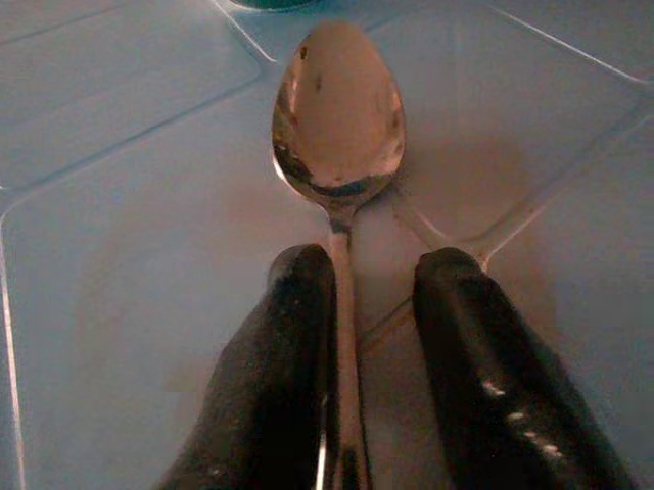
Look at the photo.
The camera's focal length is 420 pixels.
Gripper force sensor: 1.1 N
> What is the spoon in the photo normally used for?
It is normally used for eating, stirring or scooping food.
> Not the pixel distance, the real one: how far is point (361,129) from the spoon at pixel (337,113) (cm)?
0.8 centimetres
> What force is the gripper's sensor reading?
1.1 N
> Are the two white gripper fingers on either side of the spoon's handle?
Yes, but they're black, not white.
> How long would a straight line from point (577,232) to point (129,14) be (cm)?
19.1 centimetres
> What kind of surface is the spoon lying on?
It is lying on a pale bluish surface marked with lines.
